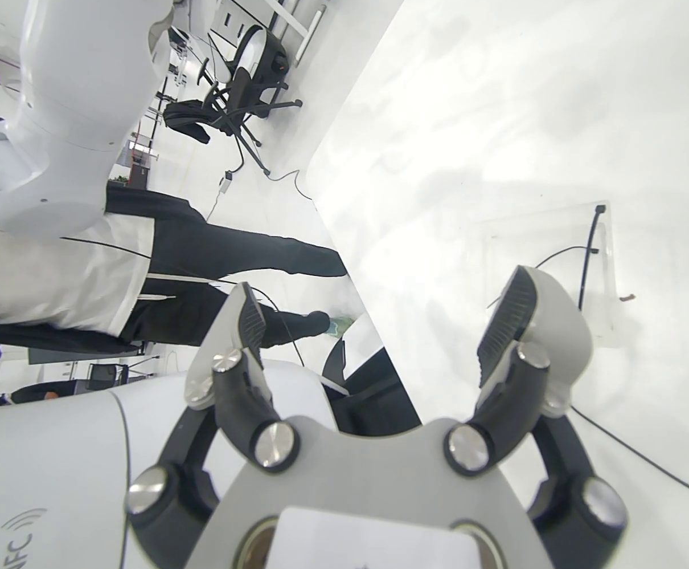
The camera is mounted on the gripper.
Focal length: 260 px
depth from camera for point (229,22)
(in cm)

Estimated at 251.8 cm.

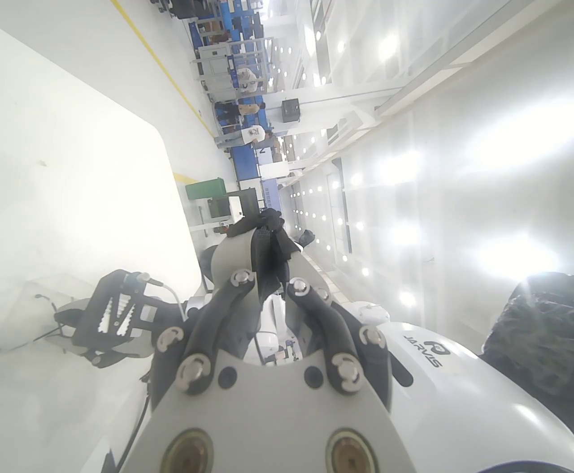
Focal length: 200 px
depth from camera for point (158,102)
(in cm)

Estimated at 225.5 cm.

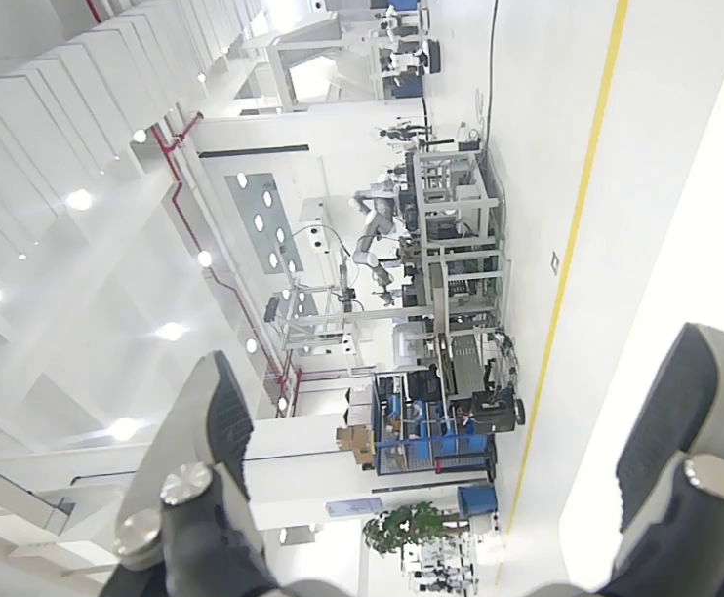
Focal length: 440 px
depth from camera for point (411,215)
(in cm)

Estimated at 435.7 cm.

